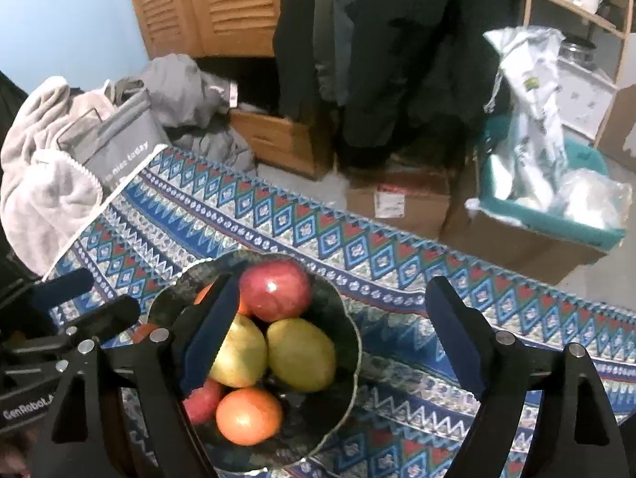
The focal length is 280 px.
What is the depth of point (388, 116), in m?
0.521
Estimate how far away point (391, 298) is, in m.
0.299
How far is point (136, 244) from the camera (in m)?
0.374
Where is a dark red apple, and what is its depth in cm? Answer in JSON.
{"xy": [275, 292], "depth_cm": 24.6}
